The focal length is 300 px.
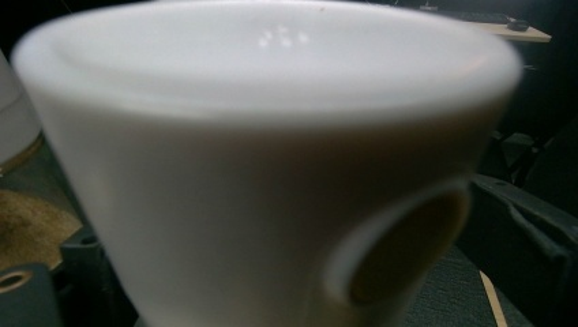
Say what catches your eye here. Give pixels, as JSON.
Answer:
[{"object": "wide white cap", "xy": [273, 136]}]

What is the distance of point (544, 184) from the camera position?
99.8cm

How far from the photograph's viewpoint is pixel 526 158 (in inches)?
39.45

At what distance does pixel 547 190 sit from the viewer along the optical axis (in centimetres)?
100.3

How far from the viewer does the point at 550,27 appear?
60.91 inches

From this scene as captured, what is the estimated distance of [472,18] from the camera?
150.7cm

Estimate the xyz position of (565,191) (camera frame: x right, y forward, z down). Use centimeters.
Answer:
(93.0, 99.1, 9.5)

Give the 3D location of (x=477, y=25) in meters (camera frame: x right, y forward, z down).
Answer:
(0.923, 1.434, -0.674)

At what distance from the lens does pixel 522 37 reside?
4.464ft

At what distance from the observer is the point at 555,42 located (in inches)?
60.68

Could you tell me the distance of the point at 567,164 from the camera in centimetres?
95.8
